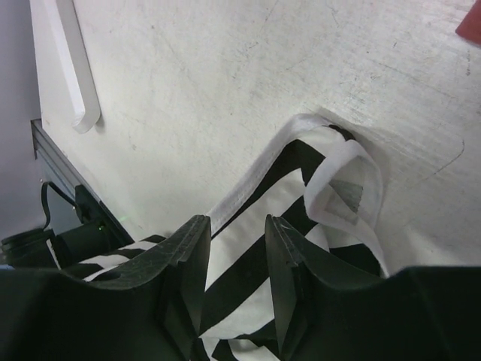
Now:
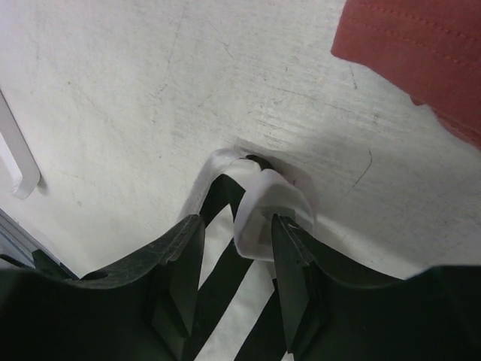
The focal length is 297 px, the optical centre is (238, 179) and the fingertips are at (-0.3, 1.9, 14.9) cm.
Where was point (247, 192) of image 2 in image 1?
[327, 160]
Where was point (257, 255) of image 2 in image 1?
[322, 220]
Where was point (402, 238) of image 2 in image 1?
[473, 232]
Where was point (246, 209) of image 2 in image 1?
[325, 175]
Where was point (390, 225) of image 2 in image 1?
[463, 218]
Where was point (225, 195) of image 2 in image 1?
[296, 160]
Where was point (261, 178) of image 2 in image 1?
[345, 148]
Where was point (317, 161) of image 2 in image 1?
[401, 142]
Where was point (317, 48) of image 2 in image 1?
[436, 27]
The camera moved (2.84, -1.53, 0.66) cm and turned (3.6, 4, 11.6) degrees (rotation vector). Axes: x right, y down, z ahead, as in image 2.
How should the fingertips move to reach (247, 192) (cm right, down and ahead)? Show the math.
Match in image 1: (327, 160)
Lens distortion: small
With the camera's turn undone = (327, 160) rotated by (-3.6, -4, -11.6) degrees = (301, 164)
Shift in x = 301 - 247 = 54 px
Pixels from centre = 301 - 238 = 63 px
Depth = (focal length · move right - pixels from centre · move ahead) / shift = (297 · 2.84 - 63 · 0.66) / 54 = (843.48 - 41.58) / 54 = 801.9 / 54 = 14.8 cm
Right of the camera = (x - centre x) · depth / focal length = (247 - 238) · 14.8 / 297 = 0.4 cm
Down from the camera = (y - centre y) · depth / focal length = (192 - 179) · 14.8 / 297 = 0.6 cm
From the fingertips = (right, down, depth) - fingertips = (0.4, 0.6, 14.8) - (-0.3, 1.9, 14.9) = (0.7, -1.3, -0.1) cm
Between the fingers? maybe
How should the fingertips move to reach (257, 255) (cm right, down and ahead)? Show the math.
Match in image 1: (322, 220)
Lens distortion: small
With the camera's turn undone = (322, 220) rotated by (-3.6, -4, -11.6) degrees = (309, 223)
Shift in x = 309 - 257 = 52 px
Pixels from centre = 309 - 238 = 71 px
Depth = (focal length · move right - pixels from centre · move ahead) / shift = (297 · 2.84 - 71 · 0.66) / 52 = (843.48 - 46.86) / 52 = 796.62 / 52 = 15.3 cm
Right of the camera = (x - centre x) · depth / focal length = (257 - 238) · 15.3 / 297 = 1.0 cm
Down from the camera = (y - centre y) · depth / focal length = (255 - 179) · 15.3 / 297 = 3.9 cm
From the fingertips = (right, down, depth) - fingertips = (1.0, 3.9, 15.3) - (-0.3, 1.9, 14.9) = (1.3, 2.0, 0.4) cm
Between the fingers? maybe
